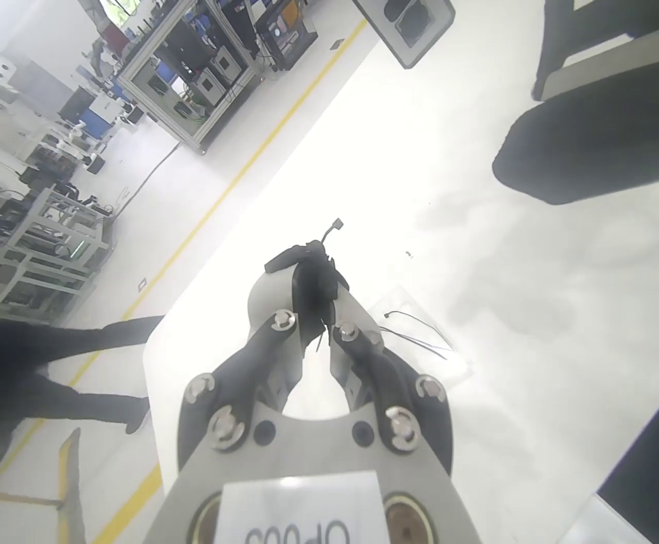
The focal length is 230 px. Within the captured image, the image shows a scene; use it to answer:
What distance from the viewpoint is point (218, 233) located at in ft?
6.375

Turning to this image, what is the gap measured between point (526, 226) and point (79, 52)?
6.765m

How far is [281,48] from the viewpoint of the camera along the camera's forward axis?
242.2 cm

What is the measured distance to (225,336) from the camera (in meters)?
0.404

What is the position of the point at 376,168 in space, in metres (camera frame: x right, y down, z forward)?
(0.099, -0.170, 0.383)

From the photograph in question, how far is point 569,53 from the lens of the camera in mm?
86

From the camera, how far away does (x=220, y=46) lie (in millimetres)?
2546

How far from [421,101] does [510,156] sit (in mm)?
383

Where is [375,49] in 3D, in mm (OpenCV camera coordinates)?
(137, -515, 536)

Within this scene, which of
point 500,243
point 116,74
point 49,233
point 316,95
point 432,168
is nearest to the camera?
point 500,243

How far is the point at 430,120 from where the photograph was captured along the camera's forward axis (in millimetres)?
364

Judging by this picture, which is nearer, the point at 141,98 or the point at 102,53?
the point at 141,98

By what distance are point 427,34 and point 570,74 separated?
3.45 inches

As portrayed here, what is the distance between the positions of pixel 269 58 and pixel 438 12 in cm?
346.3

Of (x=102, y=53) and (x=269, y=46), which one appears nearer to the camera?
(x=269, y=46)

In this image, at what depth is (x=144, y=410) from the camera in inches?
60.27

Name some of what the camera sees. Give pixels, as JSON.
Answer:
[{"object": "thin black zip tie", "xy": [337, 223]}]

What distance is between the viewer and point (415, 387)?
0.074m
